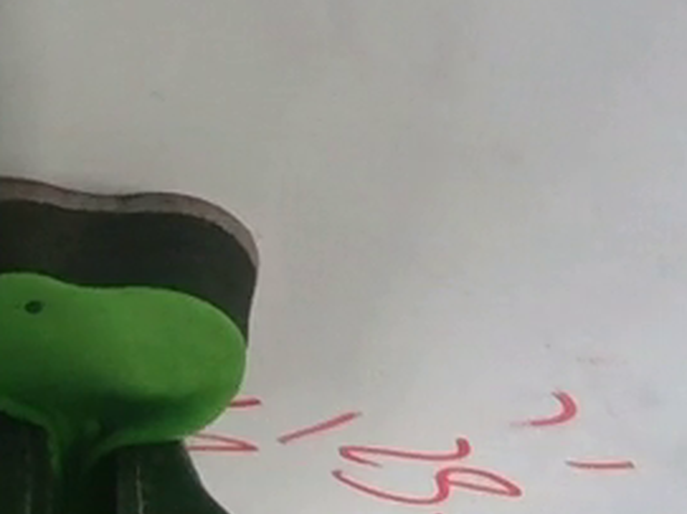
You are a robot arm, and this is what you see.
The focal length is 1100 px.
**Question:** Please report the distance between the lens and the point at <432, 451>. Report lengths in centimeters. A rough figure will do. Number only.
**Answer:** 17

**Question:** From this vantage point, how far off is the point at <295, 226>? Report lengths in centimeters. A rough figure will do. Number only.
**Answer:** 12

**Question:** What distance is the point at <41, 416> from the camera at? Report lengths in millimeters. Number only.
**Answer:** 117

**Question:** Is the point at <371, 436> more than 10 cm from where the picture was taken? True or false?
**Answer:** true

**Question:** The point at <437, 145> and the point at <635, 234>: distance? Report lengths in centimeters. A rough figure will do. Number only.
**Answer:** 3

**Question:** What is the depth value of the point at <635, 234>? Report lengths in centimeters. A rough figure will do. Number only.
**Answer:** 13

